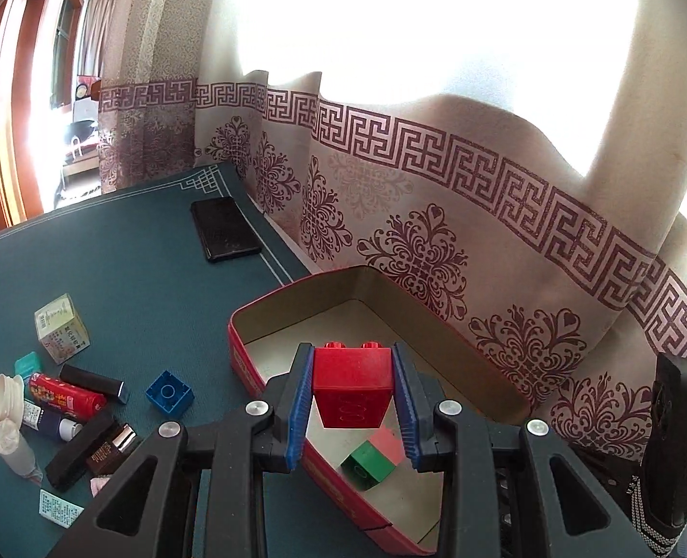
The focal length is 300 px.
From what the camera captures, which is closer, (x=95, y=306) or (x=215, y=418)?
(x=215, y=418)

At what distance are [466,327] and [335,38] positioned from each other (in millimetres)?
349

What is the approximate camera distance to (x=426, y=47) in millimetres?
199

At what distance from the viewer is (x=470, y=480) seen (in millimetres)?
51

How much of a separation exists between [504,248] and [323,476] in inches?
8.58

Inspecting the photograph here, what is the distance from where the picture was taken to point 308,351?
0.385ft

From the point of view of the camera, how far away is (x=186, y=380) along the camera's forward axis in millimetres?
237

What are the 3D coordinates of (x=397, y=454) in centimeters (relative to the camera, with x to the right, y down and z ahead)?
(4.1, 13.4, 19.5)

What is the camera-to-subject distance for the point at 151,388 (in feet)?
0.653

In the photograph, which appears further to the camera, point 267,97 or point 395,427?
point 267,97

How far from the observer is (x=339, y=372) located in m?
0.112

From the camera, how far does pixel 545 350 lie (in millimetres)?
194

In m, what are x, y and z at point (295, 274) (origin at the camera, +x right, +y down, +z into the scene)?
(-0.062, -0.006, 0.383)

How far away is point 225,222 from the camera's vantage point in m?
0.424

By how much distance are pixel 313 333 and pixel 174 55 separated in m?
0.532

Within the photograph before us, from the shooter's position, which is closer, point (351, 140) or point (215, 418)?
point (215, 418)

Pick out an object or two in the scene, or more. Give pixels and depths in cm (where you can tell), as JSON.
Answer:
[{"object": "green table", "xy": [128, 272], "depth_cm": 31.3}, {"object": "red brick", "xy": [352, 386], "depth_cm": 10.8}, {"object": "blue brick", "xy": [170, 391], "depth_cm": 20.9}, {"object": "red tube", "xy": [65, 393]}, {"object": "small carton", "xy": [61, 328]}, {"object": "black phone", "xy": [225, 235], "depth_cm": 40.0}]

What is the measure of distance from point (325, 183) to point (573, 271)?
26.2 centimetres
